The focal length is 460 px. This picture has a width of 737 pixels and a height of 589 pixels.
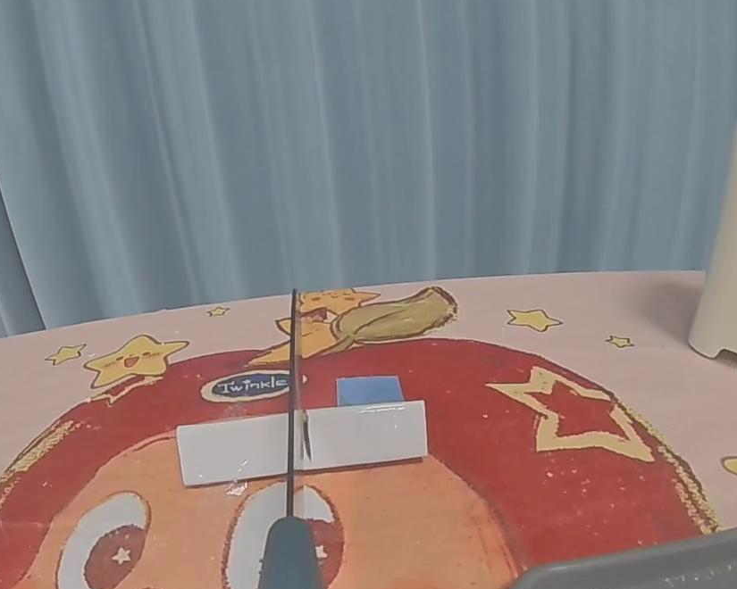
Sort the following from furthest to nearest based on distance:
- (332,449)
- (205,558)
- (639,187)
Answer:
1. (639,187)
2. (332,449)
3. (205,558)

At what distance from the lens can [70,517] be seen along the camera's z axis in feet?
0.56

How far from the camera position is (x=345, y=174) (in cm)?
87.5

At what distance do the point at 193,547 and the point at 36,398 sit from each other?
8.24 inches

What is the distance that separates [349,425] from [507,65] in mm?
854

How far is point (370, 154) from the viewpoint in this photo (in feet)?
2.85

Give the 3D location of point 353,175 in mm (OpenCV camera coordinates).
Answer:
(-25, -222, 877)

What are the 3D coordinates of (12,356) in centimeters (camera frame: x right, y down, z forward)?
(-32.1, 4.2, 34.7)

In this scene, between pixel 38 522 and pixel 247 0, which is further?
pixel 247 0

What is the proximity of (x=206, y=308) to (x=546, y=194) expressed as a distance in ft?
2.50

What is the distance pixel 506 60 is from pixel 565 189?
289mm

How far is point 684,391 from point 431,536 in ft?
0.64

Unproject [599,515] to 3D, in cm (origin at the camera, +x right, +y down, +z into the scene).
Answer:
(9.9, 8.6, 17.0)

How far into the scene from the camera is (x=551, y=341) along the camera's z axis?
1.047 ft

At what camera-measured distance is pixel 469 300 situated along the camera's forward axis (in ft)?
1.29

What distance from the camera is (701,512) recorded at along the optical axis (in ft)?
0.55

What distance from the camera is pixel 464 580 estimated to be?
0.475 ft

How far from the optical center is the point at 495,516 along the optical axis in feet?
0.57

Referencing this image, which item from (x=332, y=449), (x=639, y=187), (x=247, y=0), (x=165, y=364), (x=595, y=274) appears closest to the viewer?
(x=332, y=449)

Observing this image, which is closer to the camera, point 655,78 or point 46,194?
point 46,194

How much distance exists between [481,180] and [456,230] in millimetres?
110

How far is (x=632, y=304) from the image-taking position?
0.38 meters

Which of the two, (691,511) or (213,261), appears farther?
(213,261)
